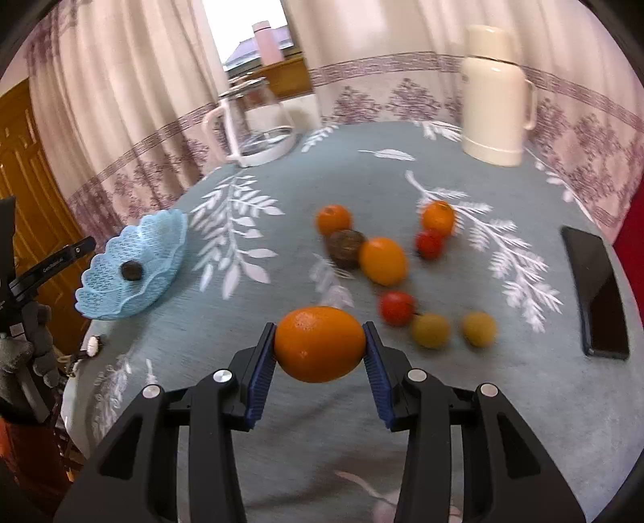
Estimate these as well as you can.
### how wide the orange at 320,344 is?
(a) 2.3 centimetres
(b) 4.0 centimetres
(b)

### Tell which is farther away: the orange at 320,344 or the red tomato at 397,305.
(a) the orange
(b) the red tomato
(b)

